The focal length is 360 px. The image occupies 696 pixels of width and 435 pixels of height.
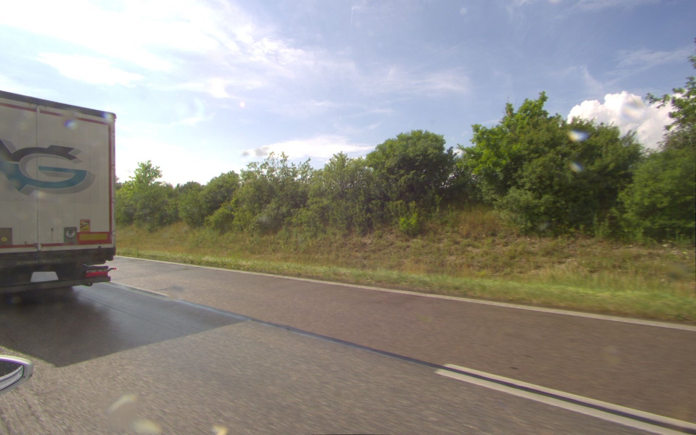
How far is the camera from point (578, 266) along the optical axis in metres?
10.9

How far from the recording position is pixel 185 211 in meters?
31.6

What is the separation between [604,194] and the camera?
12800 millimetres

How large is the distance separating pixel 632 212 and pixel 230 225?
936 inches

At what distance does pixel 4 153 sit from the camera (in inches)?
249

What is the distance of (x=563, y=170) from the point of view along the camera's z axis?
523 inches

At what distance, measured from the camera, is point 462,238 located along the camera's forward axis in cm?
1504

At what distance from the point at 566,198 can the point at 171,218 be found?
1314 inches

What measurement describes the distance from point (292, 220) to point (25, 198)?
16059 mm

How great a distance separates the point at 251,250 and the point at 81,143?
581 inches

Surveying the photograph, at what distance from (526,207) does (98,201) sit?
14.0 metres

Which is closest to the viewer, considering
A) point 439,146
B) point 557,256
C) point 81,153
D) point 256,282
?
point 81,153

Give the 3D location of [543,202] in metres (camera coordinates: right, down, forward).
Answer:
(7.30, -0.80, 13.33)

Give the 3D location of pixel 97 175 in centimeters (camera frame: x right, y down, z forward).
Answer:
(-516, -95, 732)

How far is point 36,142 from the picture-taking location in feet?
21.5

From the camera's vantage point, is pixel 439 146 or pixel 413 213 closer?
pixel 413 213

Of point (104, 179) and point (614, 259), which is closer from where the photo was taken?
point (104, 179)

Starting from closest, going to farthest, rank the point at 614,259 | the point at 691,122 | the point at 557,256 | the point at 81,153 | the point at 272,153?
the point at 81,153
the point at 614,259
the point at 557,256
the point at 691,122
the point at 272,153

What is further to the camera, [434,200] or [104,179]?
[434,200]

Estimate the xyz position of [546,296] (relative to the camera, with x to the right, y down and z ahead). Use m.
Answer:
(3.85, 1.36, 6.91)

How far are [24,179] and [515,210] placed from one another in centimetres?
1490

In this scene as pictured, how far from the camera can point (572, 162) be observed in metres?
12.9

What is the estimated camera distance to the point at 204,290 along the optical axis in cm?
825
